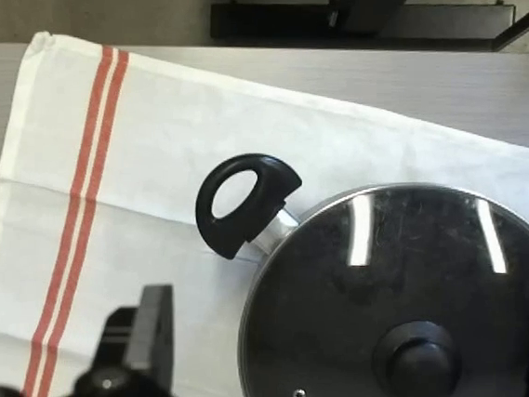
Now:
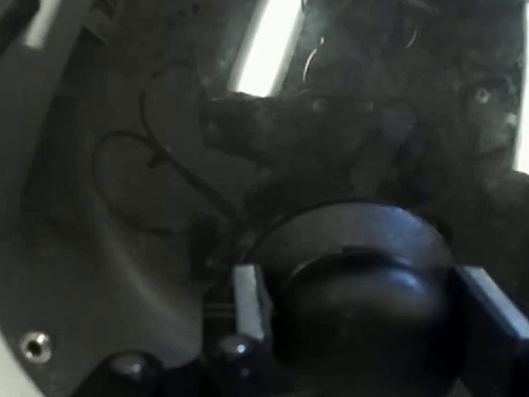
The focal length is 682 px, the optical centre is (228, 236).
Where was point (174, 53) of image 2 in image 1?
[325, 300]
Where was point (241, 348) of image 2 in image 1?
on the gripper
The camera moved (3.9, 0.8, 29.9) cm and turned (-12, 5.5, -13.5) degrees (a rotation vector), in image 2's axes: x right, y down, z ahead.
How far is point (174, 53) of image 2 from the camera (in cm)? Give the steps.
Match in image 1: (325, 300)
Lens distortion: small
With the camera's turn undone = (325, 300) rotated by (12, -5.5, 13.5) degrees = (259, 171)
Shift in y = 171 − 53 = 118 px
Pixels from centre = 171 − 236 = -65 px
Depth = (focal length × move down − pixels from centre × move ahead) / shift = (682 × 0.8 − (-65) × 29.9) / 118 = (545.6 − (-1943.5)) / 118 = 2489.1 / 118 = 21.1 cm
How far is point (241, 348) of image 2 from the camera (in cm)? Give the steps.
Match in image 1: it moves with the camera, so can't triangulate
Depth ≈ 12.3 cm
